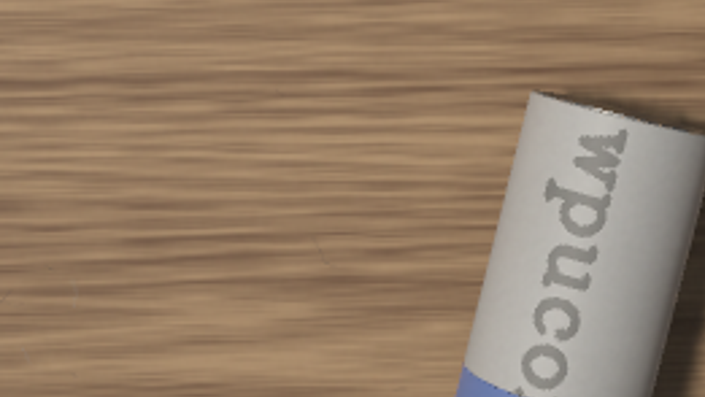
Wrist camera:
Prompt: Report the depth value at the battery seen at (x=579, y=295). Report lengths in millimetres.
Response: 199 millimetres

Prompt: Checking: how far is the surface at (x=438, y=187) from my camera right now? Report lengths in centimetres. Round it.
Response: 23 centimetres

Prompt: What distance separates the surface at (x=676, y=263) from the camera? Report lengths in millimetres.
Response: 203 millimetres

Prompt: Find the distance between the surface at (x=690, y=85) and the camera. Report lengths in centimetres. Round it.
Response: 22 centimetres

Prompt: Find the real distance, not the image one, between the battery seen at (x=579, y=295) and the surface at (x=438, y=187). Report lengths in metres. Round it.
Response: 0.03 metres

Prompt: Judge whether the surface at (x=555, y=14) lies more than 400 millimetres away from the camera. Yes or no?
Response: no

